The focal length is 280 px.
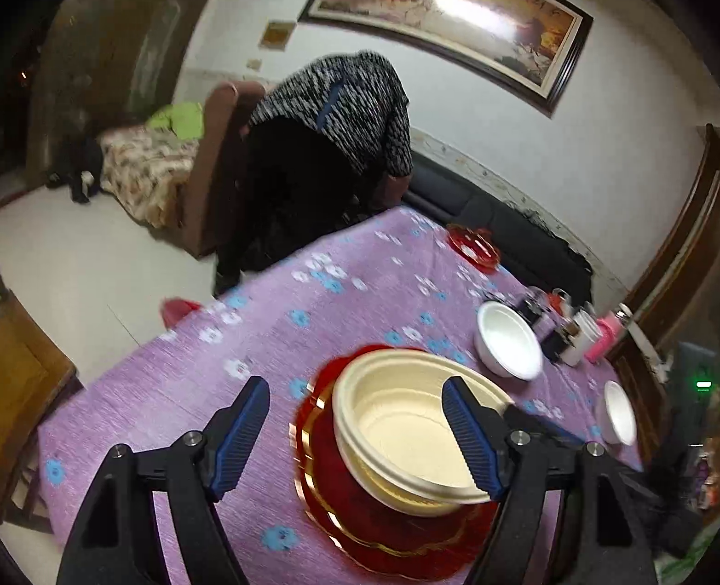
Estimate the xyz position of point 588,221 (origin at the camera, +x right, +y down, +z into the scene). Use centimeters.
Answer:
(148.9, -48.2, 136.0)

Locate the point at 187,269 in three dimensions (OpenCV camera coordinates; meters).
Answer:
(-0.881, -0.124, 1.250)

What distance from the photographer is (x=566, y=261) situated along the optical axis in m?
1.36

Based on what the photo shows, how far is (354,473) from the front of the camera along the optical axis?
0.472 feet

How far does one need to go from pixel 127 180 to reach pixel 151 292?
35.34 inches

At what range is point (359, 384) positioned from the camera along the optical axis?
7.72 inches

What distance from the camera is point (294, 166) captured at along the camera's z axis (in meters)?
0.74

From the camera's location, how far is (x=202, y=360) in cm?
20.2

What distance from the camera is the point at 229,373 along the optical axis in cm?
20.6

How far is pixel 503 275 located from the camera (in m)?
0.69

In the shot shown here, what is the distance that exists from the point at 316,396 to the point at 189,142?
7.055ft

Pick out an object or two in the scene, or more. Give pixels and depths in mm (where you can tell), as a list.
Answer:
- cream bowl (403, 421): 220 mm
- red plate (474, 247): 734 mm
- person (334, 131): 674 mm
- purple flowered table (172, 385): 173 mm
- white bowl (509, 339): 409 mm
- pink bottle (603, 340)

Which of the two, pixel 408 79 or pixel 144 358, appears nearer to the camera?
pixel 144 358

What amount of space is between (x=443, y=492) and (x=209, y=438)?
11.4 cm

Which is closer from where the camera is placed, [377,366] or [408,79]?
[377,366]

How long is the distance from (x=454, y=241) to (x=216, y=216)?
1139 millimetres

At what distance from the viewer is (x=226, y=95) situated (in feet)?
2.78

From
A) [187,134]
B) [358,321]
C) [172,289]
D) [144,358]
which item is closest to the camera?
[144,358]
